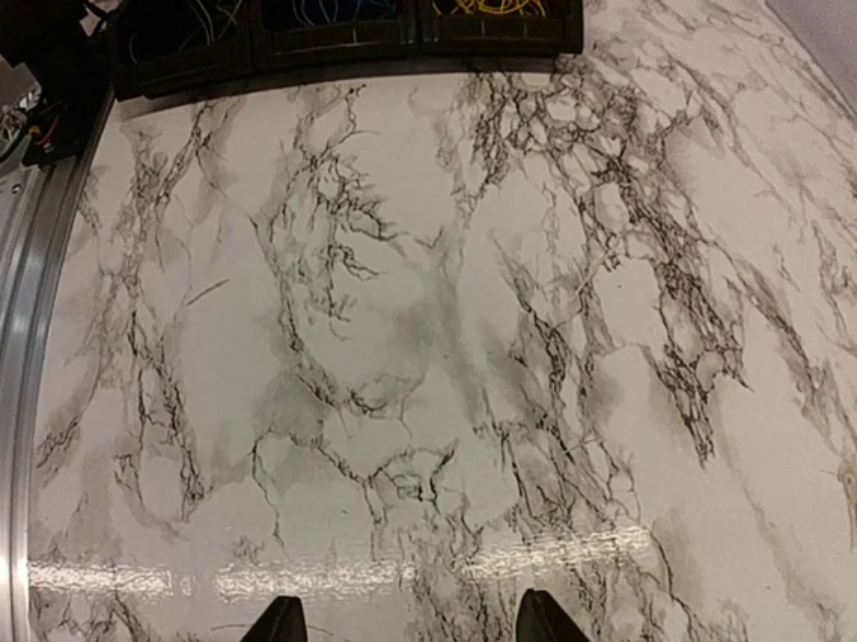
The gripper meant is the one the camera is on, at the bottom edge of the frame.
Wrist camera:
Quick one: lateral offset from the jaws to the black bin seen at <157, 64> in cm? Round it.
Left by 19cm
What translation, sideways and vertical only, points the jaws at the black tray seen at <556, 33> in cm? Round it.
Right by 11cm, up by 16cm
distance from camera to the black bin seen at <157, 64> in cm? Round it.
Approximately 32cm
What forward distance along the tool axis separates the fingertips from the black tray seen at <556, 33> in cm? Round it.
Approximately 33cm
